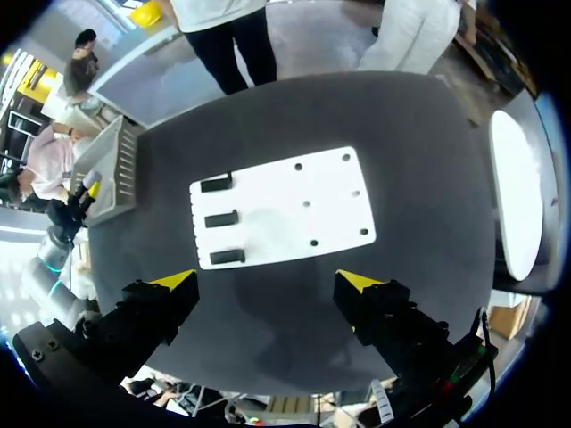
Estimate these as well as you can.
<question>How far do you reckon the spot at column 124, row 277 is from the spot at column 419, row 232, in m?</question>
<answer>0.652 metres</answer>
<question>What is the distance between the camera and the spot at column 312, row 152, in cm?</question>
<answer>29.9 centimetres</answer>
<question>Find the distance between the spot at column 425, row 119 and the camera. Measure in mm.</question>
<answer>261 millimetres</answer>
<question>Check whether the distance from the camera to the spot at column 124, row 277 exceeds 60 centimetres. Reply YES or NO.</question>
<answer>NO</answer>
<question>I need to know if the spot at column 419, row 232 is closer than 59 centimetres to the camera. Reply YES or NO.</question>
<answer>YES</answer>
